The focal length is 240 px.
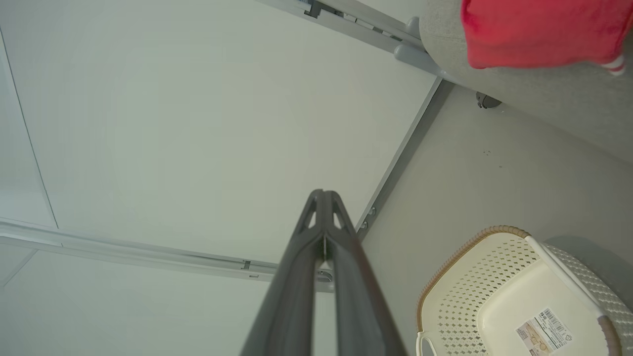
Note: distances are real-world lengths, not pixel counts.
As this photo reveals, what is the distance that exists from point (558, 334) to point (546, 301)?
0.05m

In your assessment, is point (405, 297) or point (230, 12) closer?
point (230, 12)

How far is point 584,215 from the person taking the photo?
0.38 m

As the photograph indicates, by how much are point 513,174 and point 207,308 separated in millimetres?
997

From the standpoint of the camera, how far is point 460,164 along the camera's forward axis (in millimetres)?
661

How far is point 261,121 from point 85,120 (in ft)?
1.75

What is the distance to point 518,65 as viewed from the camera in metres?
0.18

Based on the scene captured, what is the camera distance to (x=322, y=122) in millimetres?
778

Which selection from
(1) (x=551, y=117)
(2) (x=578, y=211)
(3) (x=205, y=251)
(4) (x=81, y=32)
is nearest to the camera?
(1) (x=551, y=117)

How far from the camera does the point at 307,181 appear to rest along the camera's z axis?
35.17 inches

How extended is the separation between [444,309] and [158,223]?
994mm

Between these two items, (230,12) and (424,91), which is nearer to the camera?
(230,12)

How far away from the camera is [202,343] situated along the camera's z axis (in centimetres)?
76.5

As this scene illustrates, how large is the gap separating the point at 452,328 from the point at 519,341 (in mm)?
112

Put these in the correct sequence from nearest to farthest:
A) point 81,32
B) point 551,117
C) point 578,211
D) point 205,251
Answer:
point 551,117, point 578,211, point 81,32, point 205,251

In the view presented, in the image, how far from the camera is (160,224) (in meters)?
0.95

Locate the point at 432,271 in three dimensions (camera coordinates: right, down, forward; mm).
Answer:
(327, 265, 674)

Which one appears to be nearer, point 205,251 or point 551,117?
point 551,117

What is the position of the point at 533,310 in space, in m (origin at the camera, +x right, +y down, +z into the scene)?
(0.390, 0.239, 0.415)

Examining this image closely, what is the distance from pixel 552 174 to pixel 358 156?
1.673 ft

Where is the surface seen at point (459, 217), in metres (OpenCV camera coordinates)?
(0.374, 0.106, 0.628)

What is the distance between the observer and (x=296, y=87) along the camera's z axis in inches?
28.12

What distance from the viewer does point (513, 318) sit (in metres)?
0.44
